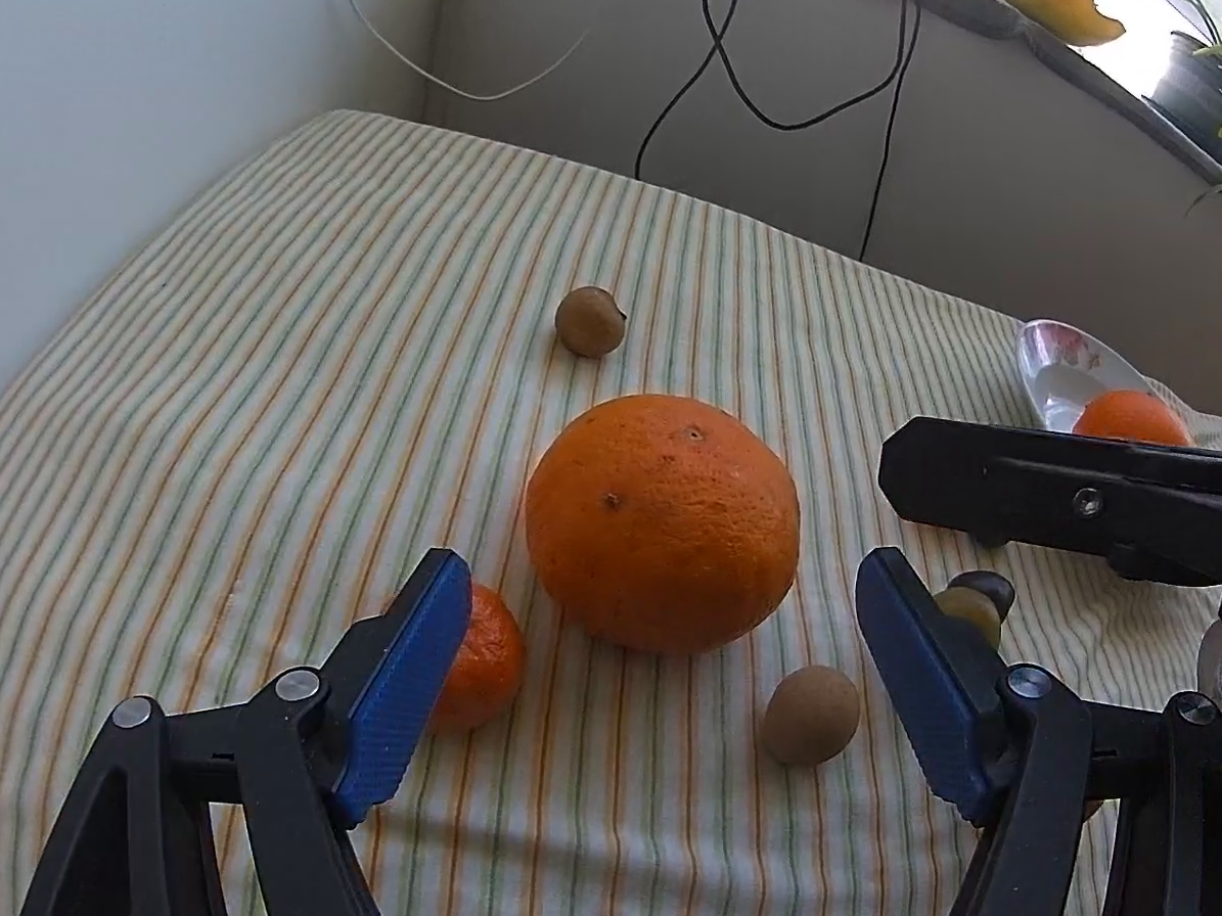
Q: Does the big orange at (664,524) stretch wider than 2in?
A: Yes
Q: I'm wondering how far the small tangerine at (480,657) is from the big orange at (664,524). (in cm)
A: 5.0cm
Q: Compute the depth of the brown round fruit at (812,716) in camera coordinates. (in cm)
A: 14.1cm
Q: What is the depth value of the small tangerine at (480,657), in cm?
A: 12.2cm
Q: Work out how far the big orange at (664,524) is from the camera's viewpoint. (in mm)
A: 135mm
